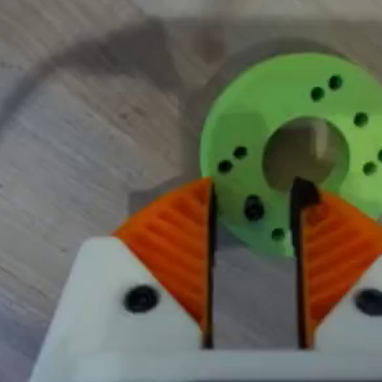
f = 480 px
**Question:** Do you think point (269,369) or the lime-green disc at (326,109) is closer to the camera?
a. point (269,369) b. the lime-green disc at (326,109)
**Answer:** a.

**Question:** Point (105,345) or point (91,20): which one is farther away from the camera?
a. point (91,20) b. point (105,345)
**Answer:** a.

**Question:** Point (124,267) — depth?
a. 255 mm b. 64 mm c. 161 mm d. 101 mm
**Answer:** c.

**Question:** Is the distance from the camera to point (306,54) smaller than the distance from the camera to point (369,254)?
a. Yes b. No
**Answer:** b.

